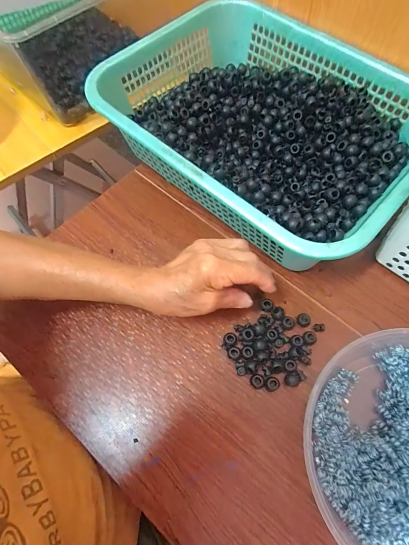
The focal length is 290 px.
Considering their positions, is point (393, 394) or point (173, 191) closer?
point (393, 394)

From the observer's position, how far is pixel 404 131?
1.275 feet

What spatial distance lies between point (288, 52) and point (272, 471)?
55.0 centimetres

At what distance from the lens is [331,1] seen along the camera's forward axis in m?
0.391

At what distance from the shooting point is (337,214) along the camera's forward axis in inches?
12.69

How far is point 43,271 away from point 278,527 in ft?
1.071

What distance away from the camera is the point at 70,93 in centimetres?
55.3

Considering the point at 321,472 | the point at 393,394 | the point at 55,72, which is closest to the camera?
the point at 321,472

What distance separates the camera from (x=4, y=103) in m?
0.586

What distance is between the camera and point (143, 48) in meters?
0.421

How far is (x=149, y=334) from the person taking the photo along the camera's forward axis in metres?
0.334

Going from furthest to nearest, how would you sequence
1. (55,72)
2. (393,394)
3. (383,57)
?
(55,72) → (383,57) → (393,394)

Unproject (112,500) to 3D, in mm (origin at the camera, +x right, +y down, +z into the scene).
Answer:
(-101, 254, 297)

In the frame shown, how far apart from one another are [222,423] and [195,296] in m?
0.141

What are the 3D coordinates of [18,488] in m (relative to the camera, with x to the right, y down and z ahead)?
(-0.147, 0.173, 0.219)

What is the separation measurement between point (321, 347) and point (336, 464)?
11.9 centimetres

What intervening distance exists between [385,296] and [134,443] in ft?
1.098

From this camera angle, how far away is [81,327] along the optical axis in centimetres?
33.9

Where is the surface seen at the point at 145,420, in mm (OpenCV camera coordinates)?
(-61, 159, 291)

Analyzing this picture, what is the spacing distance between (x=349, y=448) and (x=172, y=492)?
0.177 metres

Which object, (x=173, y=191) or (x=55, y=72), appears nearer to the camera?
(x=173, y=191)

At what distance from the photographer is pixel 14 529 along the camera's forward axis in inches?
7.80
